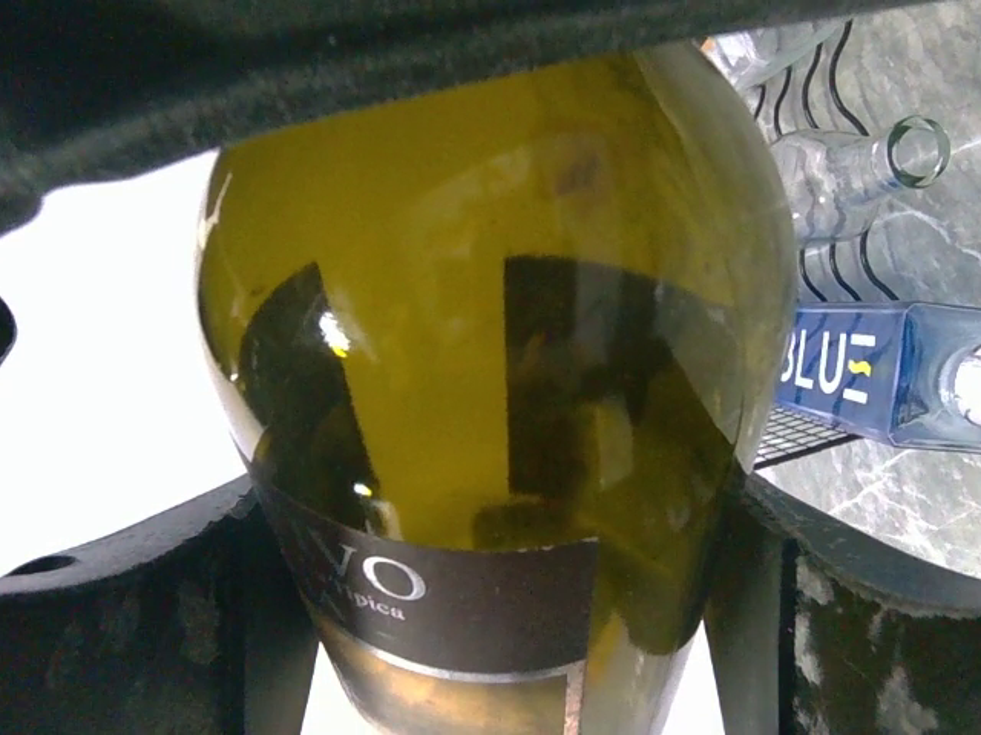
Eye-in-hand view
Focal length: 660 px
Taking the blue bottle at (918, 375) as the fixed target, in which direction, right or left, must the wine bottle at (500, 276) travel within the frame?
right
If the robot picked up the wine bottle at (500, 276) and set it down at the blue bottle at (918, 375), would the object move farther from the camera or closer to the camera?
farther
